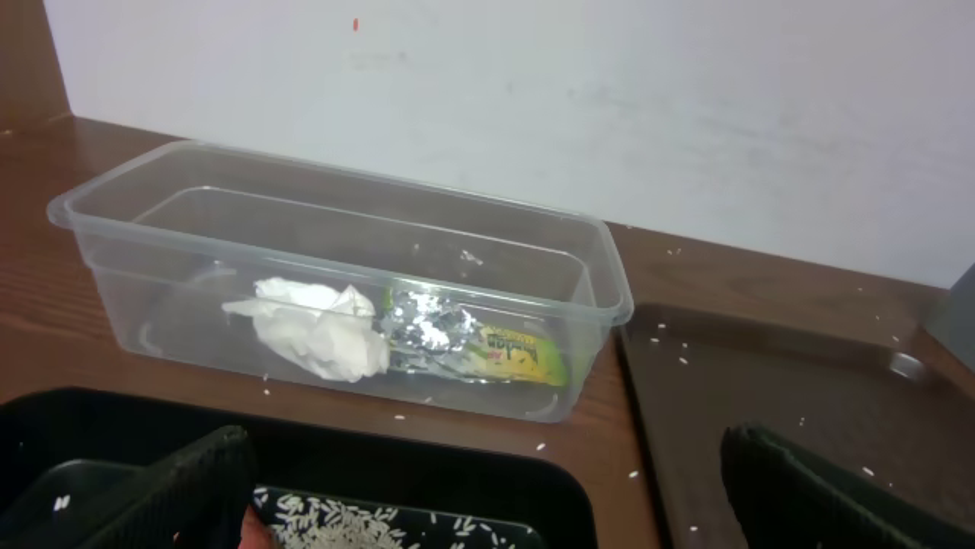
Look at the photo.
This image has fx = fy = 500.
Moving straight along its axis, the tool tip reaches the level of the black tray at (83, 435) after 4 inches.
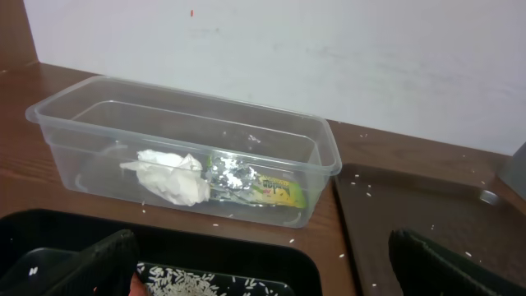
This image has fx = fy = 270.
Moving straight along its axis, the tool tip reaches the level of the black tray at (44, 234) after 4 inches.
